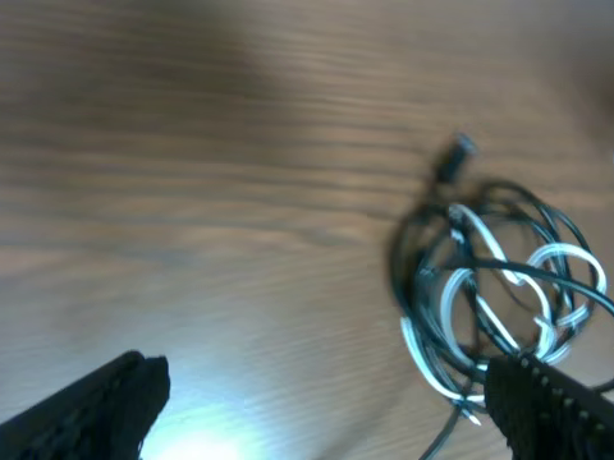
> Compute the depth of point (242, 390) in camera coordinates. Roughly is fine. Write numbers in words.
two hundred twenty-eight millimetres
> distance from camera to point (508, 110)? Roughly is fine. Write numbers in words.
three hundred sixteen millimetres
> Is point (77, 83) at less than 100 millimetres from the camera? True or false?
false
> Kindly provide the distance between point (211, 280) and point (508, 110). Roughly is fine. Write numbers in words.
two hundred fifty-seven millimetres
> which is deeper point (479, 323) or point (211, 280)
point (479, 323)
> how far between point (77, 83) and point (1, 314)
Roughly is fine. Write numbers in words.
one hundred thirteen millimetres
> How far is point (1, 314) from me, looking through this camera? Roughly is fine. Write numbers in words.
one hundred ninety millimetres
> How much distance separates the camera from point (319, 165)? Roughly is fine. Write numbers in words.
two hundred fifty-two millimetres
